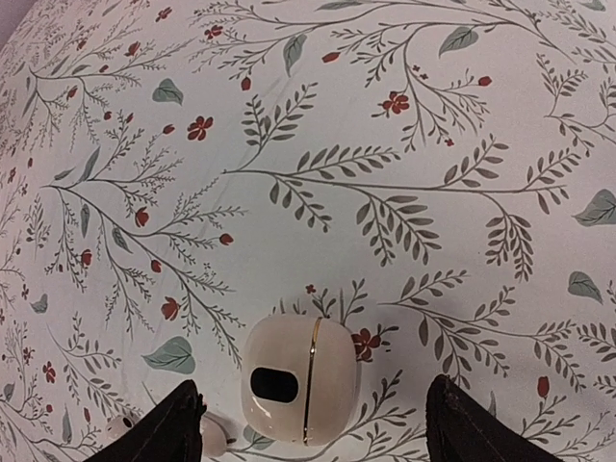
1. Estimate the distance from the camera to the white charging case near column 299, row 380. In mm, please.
109 millimetres
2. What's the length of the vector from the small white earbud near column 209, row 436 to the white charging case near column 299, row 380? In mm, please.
66 millimetres
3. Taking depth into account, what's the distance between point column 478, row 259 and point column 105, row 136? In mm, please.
240 millimetres
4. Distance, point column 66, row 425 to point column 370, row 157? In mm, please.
258 millimetres
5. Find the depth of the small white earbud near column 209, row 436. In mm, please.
130 millimetres
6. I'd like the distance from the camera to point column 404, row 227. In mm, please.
136 millimetres
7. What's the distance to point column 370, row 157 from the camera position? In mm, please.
147 millimetres
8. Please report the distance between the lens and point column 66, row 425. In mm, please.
155 millimetres
